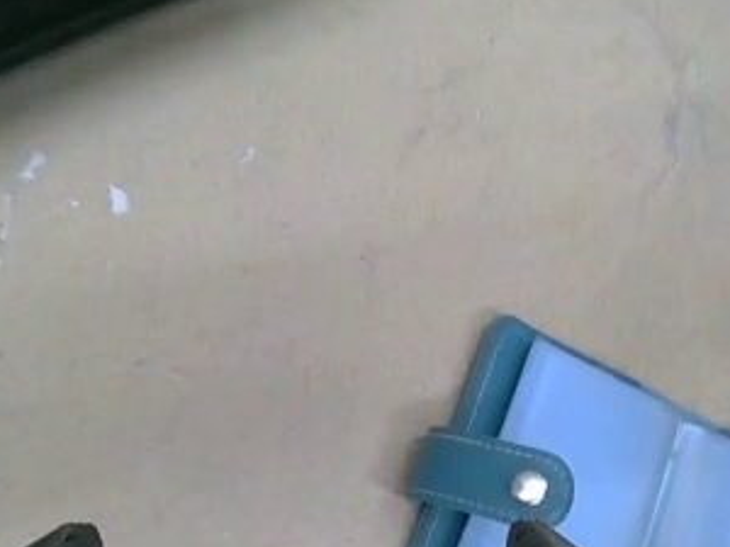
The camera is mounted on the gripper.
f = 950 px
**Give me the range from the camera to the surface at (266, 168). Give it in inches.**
Close to 10.2 in.

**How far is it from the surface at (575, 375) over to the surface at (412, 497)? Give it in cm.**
Approximately 6.2 cm.

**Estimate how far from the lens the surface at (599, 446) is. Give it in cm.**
Estimated at 28.7 cm.

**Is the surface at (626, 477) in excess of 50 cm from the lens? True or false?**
false

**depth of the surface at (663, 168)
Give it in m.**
0.322 m, roughly.

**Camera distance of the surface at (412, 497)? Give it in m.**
That's 0.268 m.

